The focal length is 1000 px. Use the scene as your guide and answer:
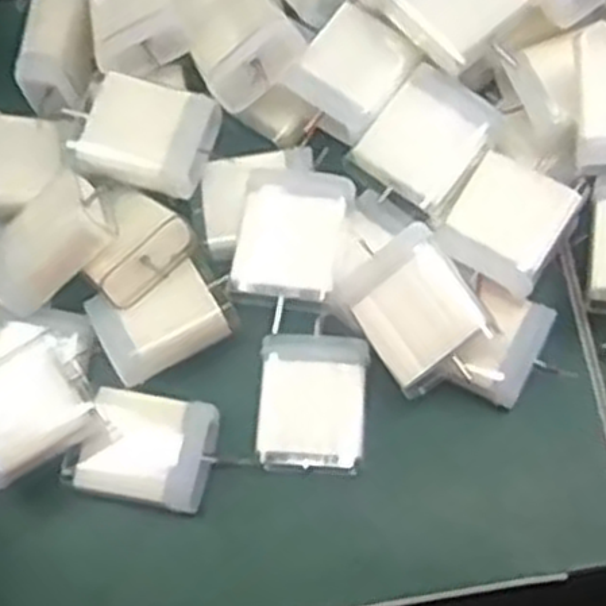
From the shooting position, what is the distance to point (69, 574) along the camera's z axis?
0.391m

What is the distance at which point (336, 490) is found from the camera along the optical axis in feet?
1.261

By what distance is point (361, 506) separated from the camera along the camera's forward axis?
38.3cm

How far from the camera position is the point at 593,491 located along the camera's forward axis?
372mm

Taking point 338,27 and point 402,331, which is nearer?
point 402,331

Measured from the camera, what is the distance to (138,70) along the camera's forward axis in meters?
0.416

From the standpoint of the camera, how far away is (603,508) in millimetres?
370

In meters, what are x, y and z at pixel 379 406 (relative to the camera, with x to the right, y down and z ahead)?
(0.030, 0.041, 0.390)

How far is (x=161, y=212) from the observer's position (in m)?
0.392

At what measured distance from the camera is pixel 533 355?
0.380 m

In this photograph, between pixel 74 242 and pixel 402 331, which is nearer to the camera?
pixel 402 331

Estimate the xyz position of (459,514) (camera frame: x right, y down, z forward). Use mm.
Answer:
(60, 81, 379)

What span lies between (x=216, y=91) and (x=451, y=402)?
0.504ft

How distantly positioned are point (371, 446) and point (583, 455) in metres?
0.081

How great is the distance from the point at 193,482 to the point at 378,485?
7.1 cm

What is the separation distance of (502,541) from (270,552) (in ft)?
0.292

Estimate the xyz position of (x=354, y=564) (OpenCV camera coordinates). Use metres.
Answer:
(0.020, 0.100, 0.378)

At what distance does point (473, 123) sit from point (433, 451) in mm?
128

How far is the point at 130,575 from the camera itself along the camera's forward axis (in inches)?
15.12

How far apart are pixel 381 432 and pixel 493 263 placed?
3.08 inches
